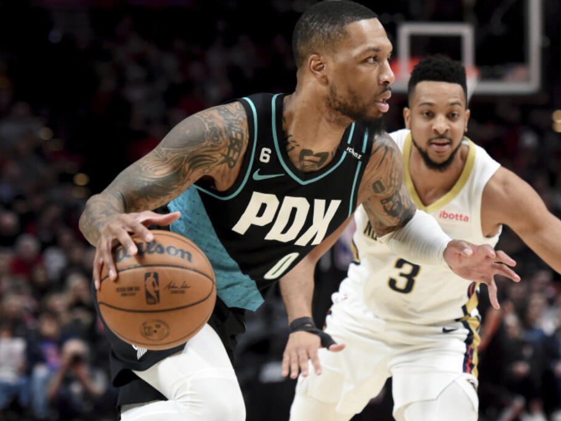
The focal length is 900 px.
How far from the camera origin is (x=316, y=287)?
780 centimetres

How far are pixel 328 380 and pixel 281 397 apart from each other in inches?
181

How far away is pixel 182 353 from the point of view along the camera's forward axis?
3.36m

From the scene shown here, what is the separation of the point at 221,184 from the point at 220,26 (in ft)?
44.0

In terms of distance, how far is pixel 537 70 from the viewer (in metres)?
10.0

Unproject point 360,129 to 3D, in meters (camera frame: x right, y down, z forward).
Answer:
(0.34, -0.34, 3.76)

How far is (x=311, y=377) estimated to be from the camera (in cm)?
452

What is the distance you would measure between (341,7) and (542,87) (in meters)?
7.00

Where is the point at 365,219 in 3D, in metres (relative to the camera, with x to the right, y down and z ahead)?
(0.43, 0.05, 4.51)

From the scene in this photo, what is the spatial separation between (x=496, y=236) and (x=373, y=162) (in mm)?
1041

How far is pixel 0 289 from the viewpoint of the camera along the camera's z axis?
10.3 metres

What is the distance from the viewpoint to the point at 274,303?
10.7 metres

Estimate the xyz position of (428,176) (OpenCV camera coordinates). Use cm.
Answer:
(74, -17, 450)

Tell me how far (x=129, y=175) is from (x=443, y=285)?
1.88m

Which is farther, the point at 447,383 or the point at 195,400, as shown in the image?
the point at 447,383

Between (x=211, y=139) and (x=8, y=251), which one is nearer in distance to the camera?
(x=211, y=139)

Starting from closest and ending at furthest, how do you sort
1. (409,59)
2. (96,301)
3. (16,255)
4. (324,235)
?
(96,301) → (324,235) → (409,59) → (16,255)

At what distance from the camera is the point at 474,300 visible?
4528mm

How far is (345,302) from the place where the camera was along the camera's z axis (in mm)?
4723

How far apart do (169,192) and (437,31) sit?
7.39 m

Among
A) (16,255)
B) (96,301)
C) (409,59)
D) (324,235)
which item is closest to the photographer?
(96,301)

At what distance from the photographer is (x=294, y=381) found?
836cm

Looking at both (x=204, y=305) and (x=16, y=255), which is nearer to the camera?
(x=204, y=305)
